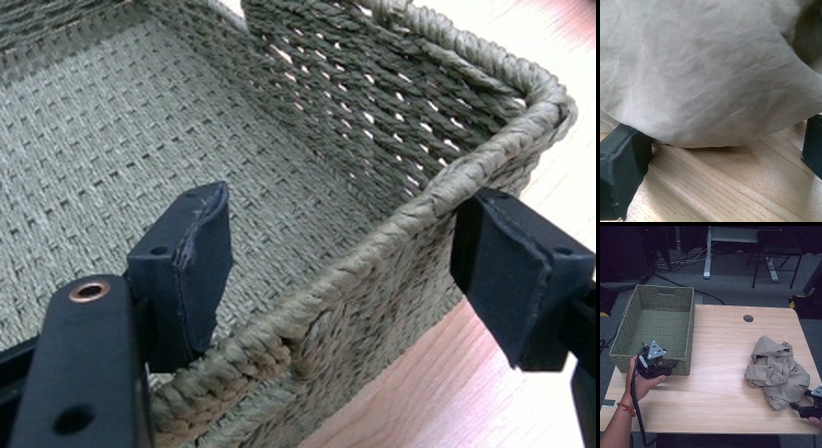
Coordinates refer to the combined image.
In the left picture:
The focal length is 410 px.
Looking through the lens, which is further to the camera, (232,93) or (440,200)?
(232,93)

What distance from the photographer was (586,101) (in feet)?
0.817

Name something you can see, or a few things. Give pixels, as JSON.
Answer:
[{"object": "basket", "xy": [369, 280]}]

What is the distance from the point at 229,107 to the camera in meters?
0.270

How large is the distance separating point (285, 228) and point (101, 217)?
0.107 meters

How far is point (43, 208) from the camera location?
0.240m

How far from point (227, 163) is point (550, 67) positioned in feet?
0.754

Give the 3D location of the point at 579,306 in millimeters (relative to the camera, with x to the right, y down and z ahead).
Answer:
(51, 15, 70)

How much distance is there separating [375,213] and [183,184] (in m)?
0.113

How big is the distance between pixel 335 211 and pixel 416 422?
108 mm

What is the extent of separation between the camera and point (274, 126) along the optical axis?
0.258 m

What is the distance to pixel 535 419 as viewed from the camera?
159 mm

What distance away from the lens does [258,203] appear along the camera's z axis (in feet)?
0.749

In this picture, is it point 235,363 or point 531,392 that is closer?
point 235,363

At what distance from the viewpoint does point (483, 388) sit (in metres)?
0.167

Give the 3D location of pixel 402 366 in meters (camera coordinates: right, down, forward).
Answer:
(0.047, 0.063, 0.176)

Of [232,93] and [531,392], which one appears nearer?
[531,392]

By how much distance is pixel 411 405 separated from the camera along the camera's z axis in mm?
168
